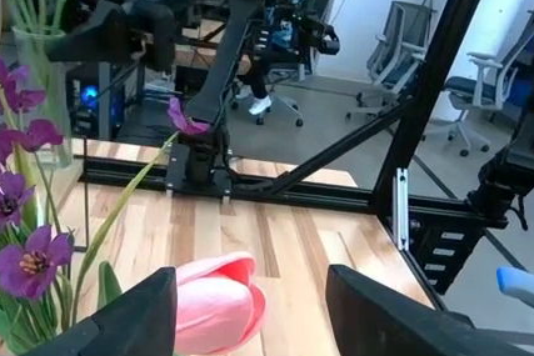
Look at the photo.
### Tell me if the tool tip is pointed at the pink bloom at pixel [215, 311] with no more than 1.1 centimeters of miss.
No.

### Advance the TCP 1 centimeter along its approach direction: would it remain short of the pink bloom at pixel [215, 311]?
Yes.

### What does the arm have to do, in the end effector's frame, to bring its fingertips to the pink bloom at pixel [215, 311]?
Left: 1.1 centimeters / down: 2.4 centimeters / forward: 2.3 centimeters.

